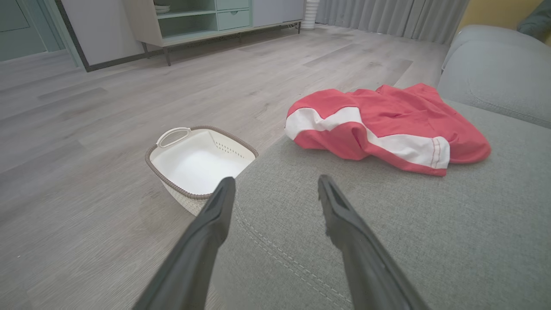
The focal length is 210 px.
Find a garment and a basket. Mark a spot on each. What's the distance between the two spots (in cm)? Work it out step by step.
Garment: at (387, 120), depth ≈ 26.4 cm
Basket: at (198, 159), depth ≈ 68.1 cm
Difference across the image ≈ 39.4 cm
Depth difference = 68.1 − 26.4 = 41.7 cm
Distance = √(difference across the image² + depth difference²) = √(39.4² + 41.7²) = 57.4 cm
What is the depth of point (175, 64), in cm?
166.5
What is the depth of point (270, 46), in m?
2.199
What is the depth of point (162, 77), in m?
1.458
